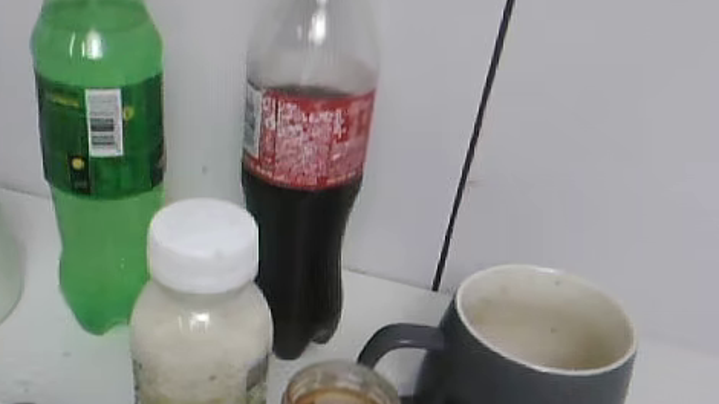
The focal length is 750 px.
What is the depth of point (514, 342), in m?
0.368
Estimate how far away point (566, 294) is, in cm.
35.0
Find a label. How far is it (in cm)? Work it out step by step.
Location: (103, 146)
Edges: (42, 136), (162, 136)
Apparent size = 162 - 42 = 120 px
True size ≈ 5.7 cm
Distance = focal length × true size / apparent size = 750 × 5.7 / 120 = 35.6 cm
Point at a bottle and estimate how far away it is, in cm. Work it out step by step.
Location: (95, 42)
Edges: (43, 150), (164, 147)
Apparent size = √((164 - 43)² + (150 - 147)²) = 121 px
True size ≈ 5.8 cm
Distance = focal length × true size / apparent size = 750 × 5.8 / 121 = 36.0 cm
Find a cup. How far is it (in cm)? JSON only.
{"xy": [531, 348], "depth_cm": 36.4}
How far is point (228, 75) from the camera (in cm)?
44.0
